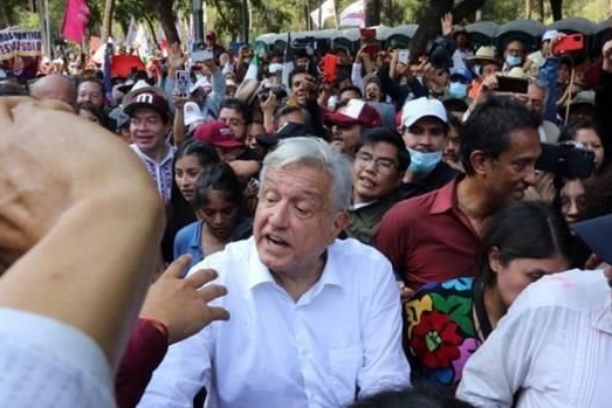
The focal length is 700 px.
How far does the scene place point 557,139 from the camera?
185 inches

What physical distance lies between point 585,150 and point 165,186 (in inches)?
114

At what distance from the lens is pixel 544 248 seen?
2.32 meters

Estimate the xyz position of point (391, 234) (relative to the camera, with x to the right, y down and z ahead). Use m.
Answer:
(0.38, 0.14, 3.11)

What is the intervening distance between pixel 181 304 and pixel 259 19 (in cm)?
4576

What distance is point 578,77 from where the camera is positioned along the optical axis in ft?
26.4

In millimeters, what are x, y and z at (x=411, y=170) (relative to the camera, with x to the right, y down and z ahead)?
(664, -214, 4356)

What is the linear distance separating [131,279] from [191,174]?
3896 millimetres

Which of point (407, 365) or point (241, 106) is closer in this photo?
point (407, 365)

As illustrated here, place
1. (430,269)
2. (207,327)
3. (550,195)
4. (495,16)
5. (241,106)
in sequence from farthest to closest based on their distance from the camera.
1. (495,16)
2. (241,106)
3. (550,195)
4. (430,269)
5. (207,327)

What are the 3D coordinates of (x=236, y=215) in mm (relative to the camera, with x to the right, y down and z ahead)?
(-357, 60, 3666)

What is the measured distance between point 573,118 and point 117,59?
9643 millimetres

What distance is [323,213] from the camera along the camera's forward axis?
2.23m

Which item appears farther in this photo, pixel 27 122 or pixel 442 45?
pixel 442 45

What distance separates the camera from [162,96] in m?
5.48

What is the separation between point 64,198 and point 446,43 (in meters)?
8.50

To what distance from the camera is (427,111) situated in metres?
4.39

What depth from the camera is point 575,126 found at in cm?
456

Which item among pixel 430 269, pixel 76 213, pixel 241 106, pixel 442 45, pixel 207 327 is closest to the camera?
pixel 76 213

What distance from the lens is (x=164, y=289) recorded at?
155 cm

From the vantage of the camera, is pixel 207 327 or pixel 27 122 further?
pixel 207 327

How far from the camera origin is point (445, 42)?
859 cm

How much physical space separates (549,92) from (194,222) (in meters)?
4.13
